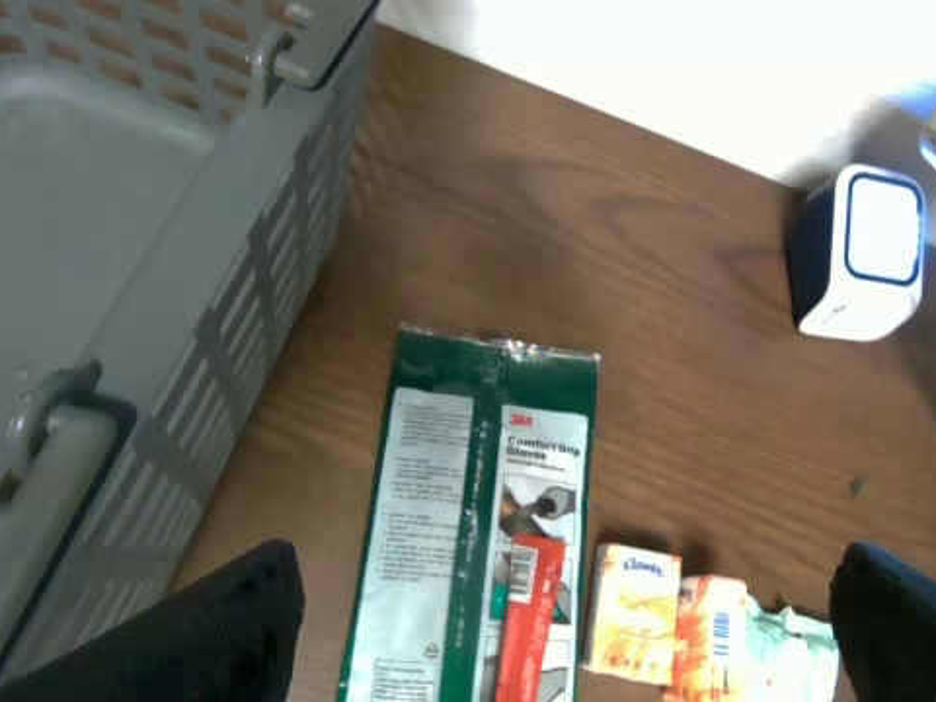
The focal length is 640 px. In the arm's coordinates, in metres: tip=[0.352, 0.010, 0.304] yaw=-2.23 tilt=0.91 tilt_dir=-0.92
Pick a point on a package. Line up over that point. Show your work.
Package: pixel (490, 402)
Where the gripper would land: (393, 610)
Gap right in the image ≈ 0.049 m
Gap up in the image ≈ 0.130 m
Image right, in the arm's axes = (cos(yaw), sin(yaw)) = (cos(-2.23), sin(-2.23)) = (-0.612, -0.790)
Image up, in the arm's axes = (-sin(yaw), cos(yaw)) = (0.790, -0.612)
Move = gap right × image right + gap up × image up = 0.049 × (-0.612, -0.790) + 0.130 × (0.790, -0.612) = (0.073, -0.118) m
New position = tip + move = (0.352, 0.010) + (0.073, -0.118) = (0.425, -0.108) m
Distance to move = √(0.073² + (-0.118)²) = 0.139 m
Lined up to begin with (within 0.02 m)? 0.139 ≥ 0.02, so no
